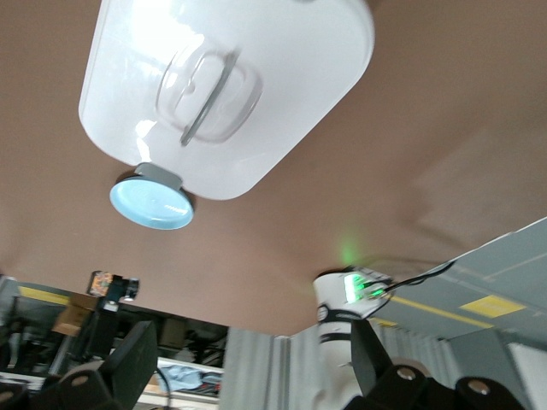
<question>Say the depth of pixel (100, 203). (in cm) No need to be exact.</question>
<answer>81 cm.</answer>
<question>How far is the blue plate from where the picture was taken? (in cm) No need to be exact.</question>
<answer>79 cm.</answer>
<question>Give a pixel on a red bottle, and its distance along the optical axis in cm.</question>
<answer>I don't see a red bottle.</answer>
<question>Which has more distance from the camera: pixel (65, 32) or pixel (349, 32)?</question>
<answer>Pixel (65, 32).</answer>
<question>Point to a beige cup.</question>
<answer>I'd need a view that shows the beige cup, and this one doesn't.</answer>
